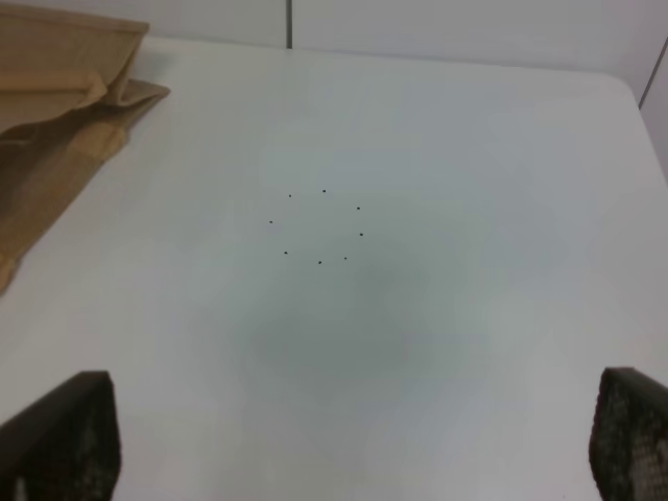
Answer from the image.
Camera-to-pixel (x=312, y=412) range? Tell me briefly.
The photo places pixel (x=312, y=412) at a depth of 41.5 centimeters.

Between pixel (x=149, y=92) and pixel (x=229, y=214), which is at greater depth? Answer in a sentence.
Of pixel (x=149, y=92) and pixel (x=229, y=214), the camera is farther from pixel (x=149, y=92).

Could you tell me how far apart pixel (x=431, y=323) and pixel (x=483, y=403) really are? Tell me briefly.
The Euclidean distance from pixel (x=431, y=323) to pixel (x=483, y=403) measures 7.0 centimeters.

For this image, determine the depth of pixel (x=51, y=228). Tell me briefly.
The distance from the camera to pixel (x=51, y=228) is 51.2 centimeters.

How far does the camera sit from pixel (x=386, y=157)? Tell me briefly.
Pixel (x=386, y=157) is at a depth of 58.8 centimeters.

How far off is pixel (x=431, y=323) from whoever took this picture? Answer in a sentence.
From the viewpoint of this photo, pixel (x=431, y=323) is 46.5 centimeters away.

Is pixel (x=483, y=403) out past 61 centimeters from the camera?
No

